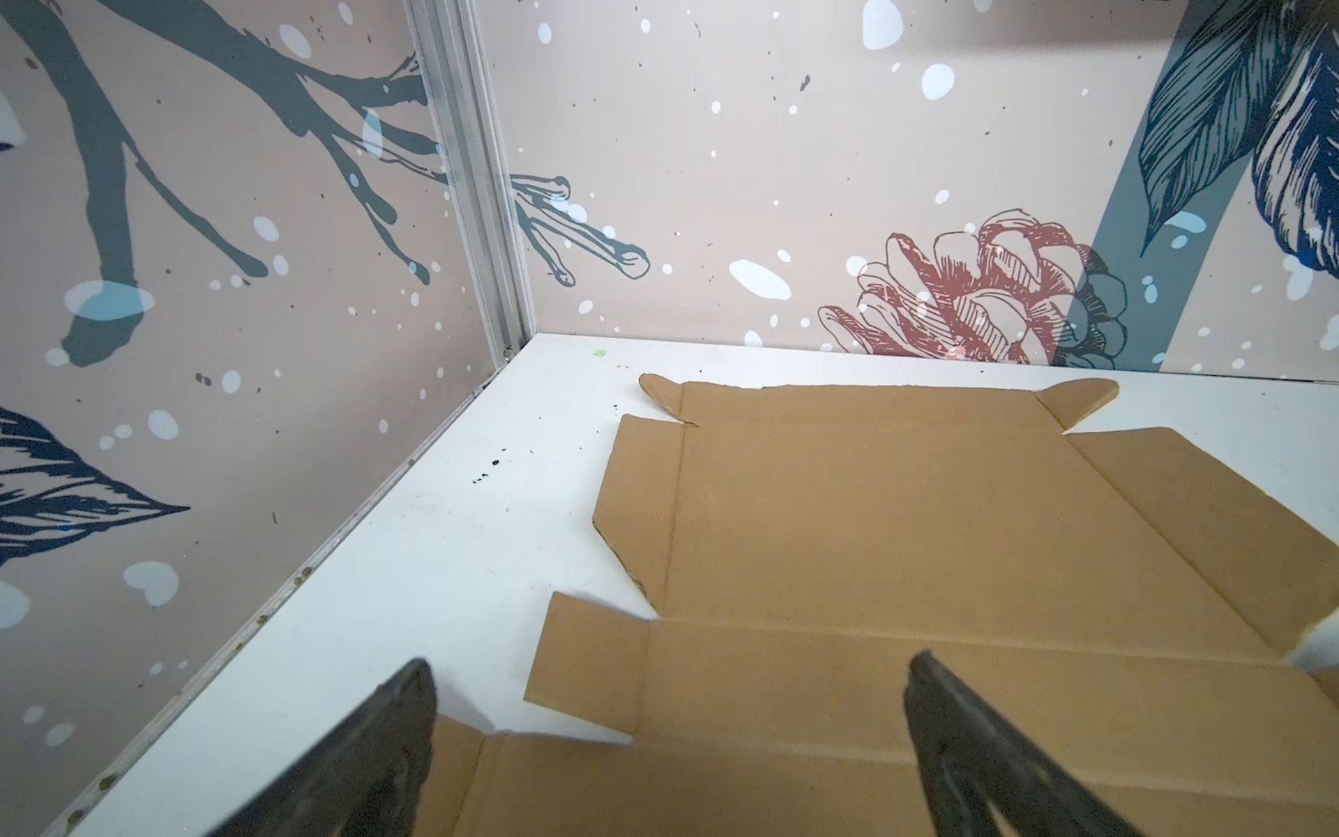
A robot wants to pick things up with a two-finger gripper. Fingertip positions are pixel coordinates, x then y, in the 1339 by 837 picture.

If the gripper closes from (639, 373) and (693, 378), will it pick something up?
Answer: No

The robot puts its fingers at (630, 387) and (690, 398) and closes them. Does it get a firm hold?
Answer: Yes

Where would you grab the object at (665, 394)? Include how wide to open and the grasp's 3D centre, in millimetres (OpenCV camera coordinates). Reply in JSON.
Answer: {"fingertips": [[624, 418], [684, 376]], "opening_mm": 75, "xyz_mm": [-8, -9, 383]}

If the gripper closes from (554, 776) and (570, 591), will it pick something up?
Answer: Yes

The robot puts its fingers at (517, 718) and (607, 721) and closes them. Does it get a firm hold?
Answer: Yes

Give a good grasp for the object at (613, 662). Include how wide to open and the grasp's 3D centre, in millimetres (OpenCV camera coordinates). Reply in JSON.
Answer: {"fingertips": [[544, 780], [584, 588]], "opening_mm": 79, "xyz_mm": [-44, 107, 208]}

